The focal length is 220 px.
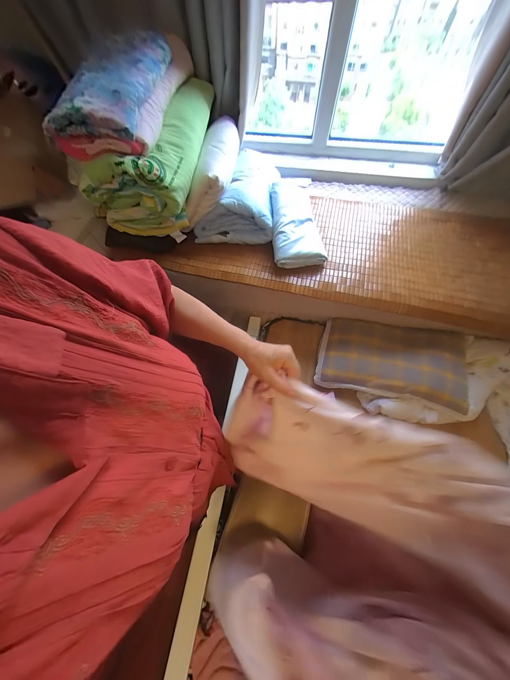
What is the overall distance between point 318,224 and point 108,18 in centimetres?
94.2

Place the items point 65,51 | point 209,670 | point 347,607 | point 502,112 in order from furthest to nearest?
point 65,51 → point 502,112 → point 209,670 → point 347,607

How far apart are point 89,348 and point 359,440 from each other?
39.2 centimetres

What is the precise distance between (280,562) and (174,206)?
1.009 meters

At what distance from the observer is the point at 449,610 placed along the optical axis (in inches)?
12.14

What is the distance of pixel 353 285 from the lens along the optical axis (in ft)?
2.647

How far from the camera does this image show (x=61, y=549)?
0.528ft

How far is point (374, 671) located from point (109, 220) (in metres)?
1.290

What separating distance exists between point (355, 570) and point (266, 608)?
0.804 ft

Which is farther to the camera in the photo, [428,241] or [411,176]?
[411,176]

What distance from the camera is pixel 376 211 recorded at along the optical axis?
37.70 inches

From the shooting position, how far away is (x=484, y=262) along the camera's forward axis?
32.84 inches

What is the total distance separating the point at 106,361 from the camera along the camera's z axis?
0.714ft

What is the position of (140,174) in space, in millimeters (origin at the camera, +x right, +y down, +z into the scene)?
(-325, -472, 636)

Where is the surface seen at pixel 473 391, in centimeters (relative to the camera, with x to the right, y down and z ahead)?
(80.1, 18.9, 81.9)

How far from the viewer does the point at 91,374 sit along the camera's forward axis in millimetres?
200

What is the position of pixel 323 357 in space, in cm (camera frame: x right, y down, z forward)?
(27.8, 7.0, 90.5)

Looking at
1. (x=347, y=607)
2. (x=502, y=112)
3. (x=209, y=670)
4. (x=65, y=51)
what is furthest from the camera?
(x=65, y=51)

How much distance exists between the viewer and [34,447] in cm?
16.2

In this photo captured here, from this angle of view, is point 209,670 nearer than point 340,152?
Yes

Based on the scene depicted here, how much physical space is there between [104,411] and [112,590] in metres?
0.143

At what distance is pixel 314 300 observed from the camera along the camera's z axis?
0.828 meters

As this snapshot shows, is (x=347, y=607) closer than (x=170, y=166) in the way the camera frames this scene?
Yes
